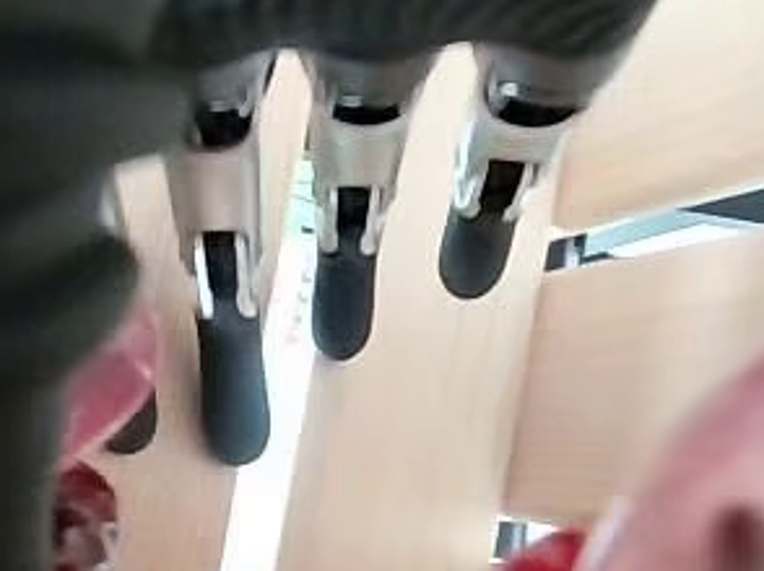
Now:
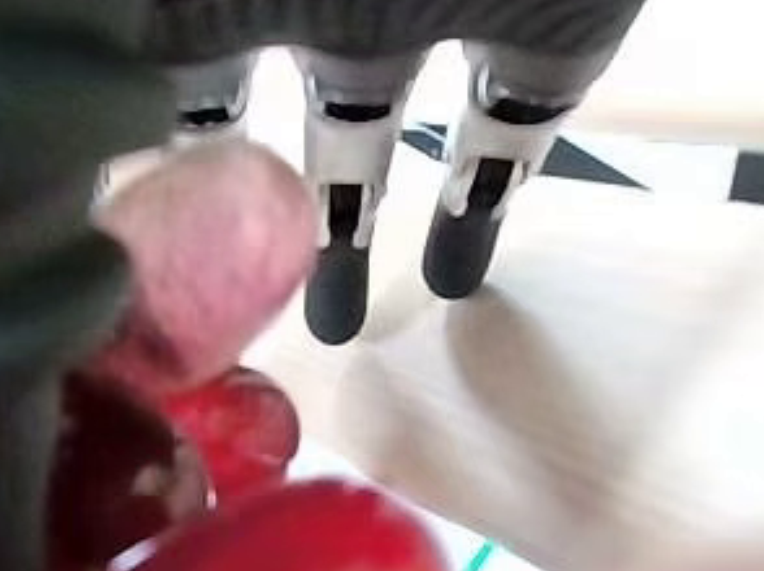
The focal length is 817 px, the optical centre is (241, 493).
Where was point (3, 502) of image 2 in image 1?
on the gripper
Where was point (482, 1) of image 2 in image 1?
on the gripper
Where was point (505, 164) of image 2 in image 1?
on the gripper
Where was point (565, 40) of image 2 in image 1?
on the gripper
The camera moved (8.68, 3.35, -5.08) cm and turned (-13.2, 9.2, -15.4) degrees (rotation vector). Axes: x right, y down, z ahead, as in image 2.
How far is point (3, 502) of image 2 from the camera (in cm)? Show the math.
Same point in image 1: it moves with the camera, so can't triangulate
Depth by eye ≈ 7.0 cm
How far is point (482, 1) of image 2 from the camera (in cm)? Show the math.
Same point in image 1: it moves with the camera, so can't triangulate
Depth by eye ≈ 8.6 cm
